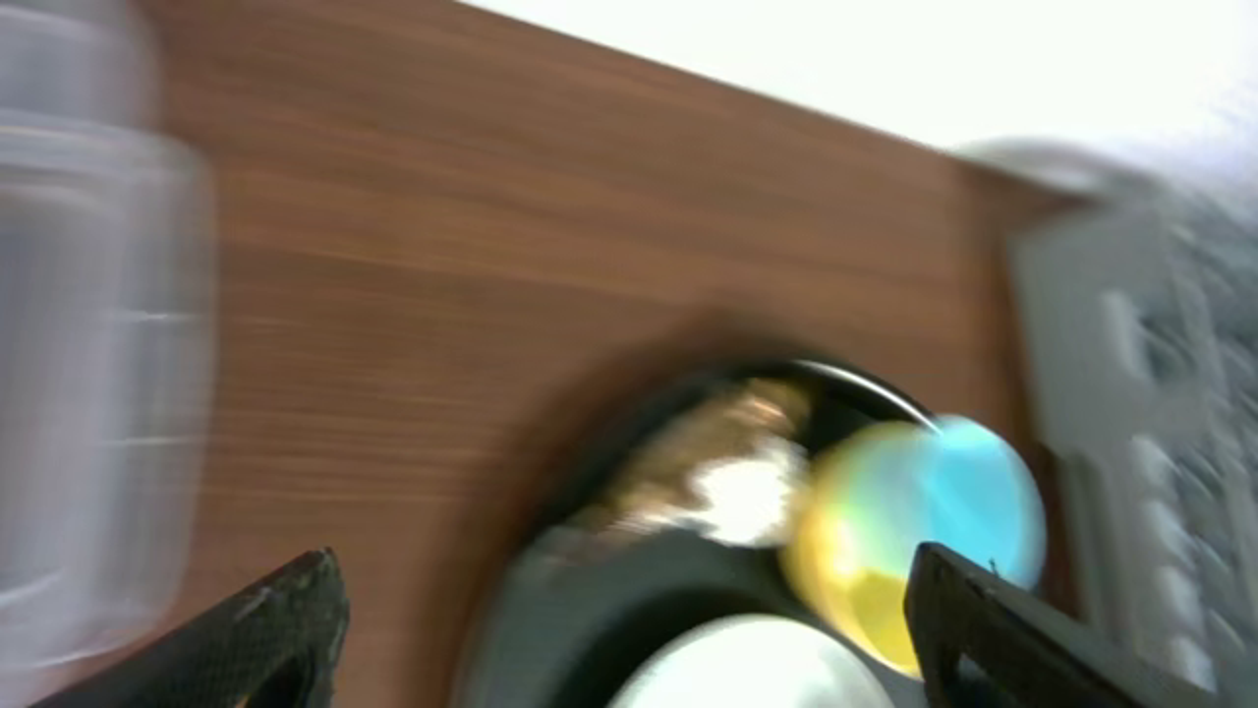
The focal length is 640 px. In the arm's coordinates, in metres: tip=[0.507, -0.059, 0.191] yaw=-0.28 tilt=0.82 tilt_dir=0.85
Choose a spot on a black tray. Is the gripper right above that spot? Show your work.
Black tray: pixel (574, 628)
Where the gripper would land: (434, 543)
Error right in the image ≈ 0.065 m
Error up in the image ≈ -0.037 m
Image right, in the arm's axes = (cos(yaw), sin(yaw)) = (cos(-0.28), sin(-0.28)) = (0.961, -0.276)
Image up, in the arm's axes = (-sin(yaw), cos(yaw)) = (0.276, 0.961)
Move = error right · image right + error up · image up = 0.065 · (0.961, -0.276) + (-0.037) · (0.276, 0.961) = (0.052, -0.053) m
Goal = tip + move = (0.507, -0.059) + (0.052, -0.053) = (0.559, -0.112) m
Distance to move = √(0.052² + (-0.053)²) = 0.074 m
Lined up (within 0.02 m)? 0.074 ≥ 0.02, so no
